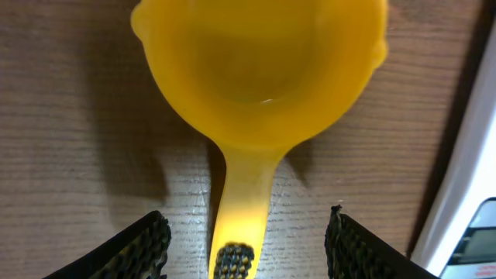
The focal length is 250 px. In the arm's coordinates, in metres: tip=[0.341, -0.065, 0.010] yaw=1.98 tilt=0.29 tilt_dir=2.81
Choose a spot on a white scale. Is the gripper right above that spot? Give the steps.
White scale: pixel (455, 248)
Spot straight below the gripper: (245, 224)
Offset right in the image ≈ 0.103 m
Offset up in the image ≈ -0.024 m
Image right, in the arm's axes = (cos(yaw), sin(yaw)) = (cos(1.98), sin(1.98)) = (-0.398, 0.917)
Image up, in the arm's axes = (-sin(yaw), cos(yaw)) = (-0.917, -0.398)
Move = offset right × image right + offset up × image up = 0.103 × (-0.398, 0.917) + (-0.024) × (-0.917, -0.398) = (-0.019, 0.104) m
Goal = tip + move = (0.341, -0.065) + (-0.019, 0.104) = (0.322, 0.039) m
Distance to move = √((-0.019)² + 0.104²) = 0.106 m
Lined up (within 0.02 m)? 0.106 ≥ 0.02, so no
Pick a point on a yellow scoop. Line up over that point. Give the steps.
Yellow scoop: pixel (264, 64)
Spot straight below the gripper: (245, 224)
Offset right in the image ≈ 0.010 m
Offset up in the image ≈ 0.060 m
Image right, in the arm's axes = (cos(yaw), sin(yaw)) = (cos(1.98), sin(1.98)) = (-0.398, 0.917)
Image up, in the arm's axes = (-sin(yaw), cos(yaw)) = (-0.917, -0.398)
Move = offset right × image right + offset up × image up = 0.010 × (-0.398, 0.917) + 0.060 × (-0.917, -0.398) = (-0.059, -0.015) m
Goal = tip + move = (0.341, -0.065) + (-0.059, -0.015) = (0.282, -0.080) m
Distance to move = √((-0.059)² + (-0.015)²) = 0.061 m
Lined up to begin with (within 0.02 m)? 0.061 ≥ 0.02, so no
